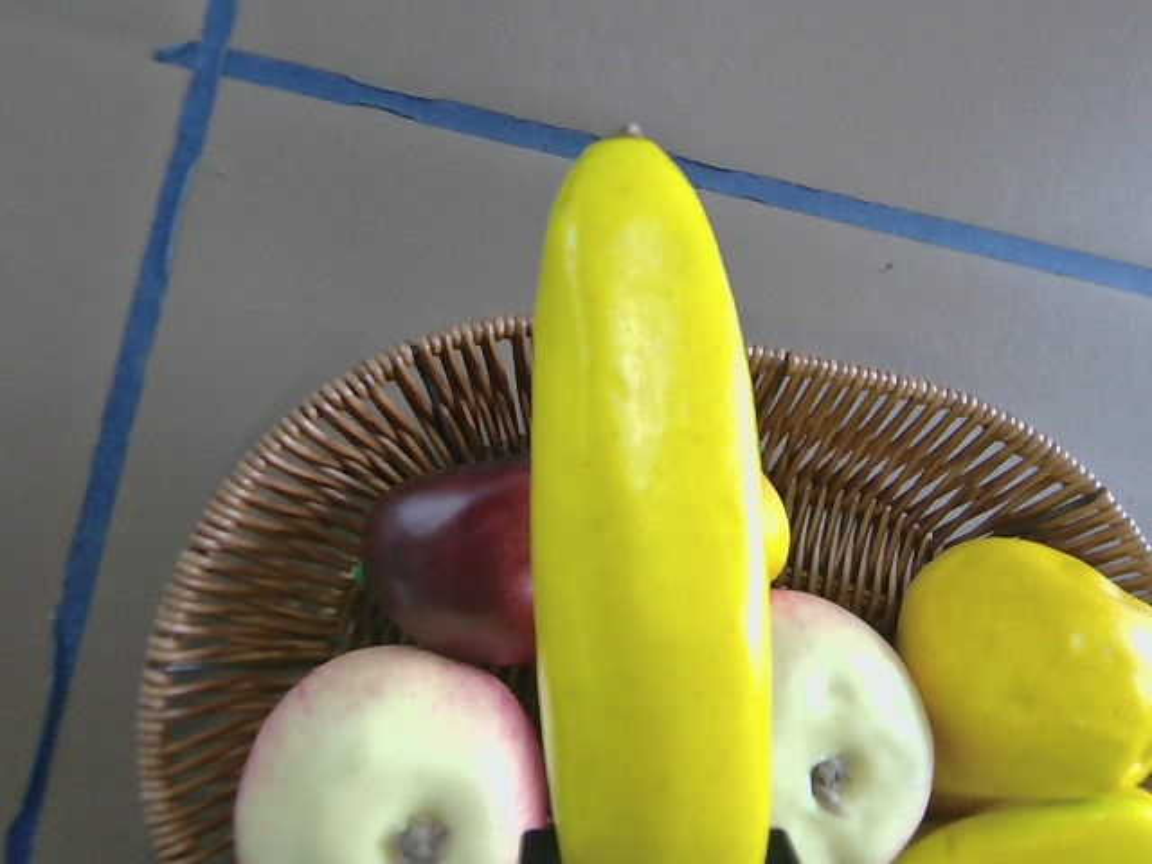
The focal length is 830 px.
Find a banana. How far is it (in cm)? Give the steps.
Location: (654, 639)
Edges: (532, 506), (760, 493)
Apparent size = sqrt((760 - 532)^2 + (506 - 493)^2) = 228 px
Real size: about 3.3 cm
Distance = focal length * real size / apparent size = 830 * 3.3 / 228 = 12.0 cm
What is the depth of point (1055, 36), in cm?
30.9
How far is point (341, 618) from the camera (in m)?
0.262
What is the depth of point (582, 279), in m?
0.123
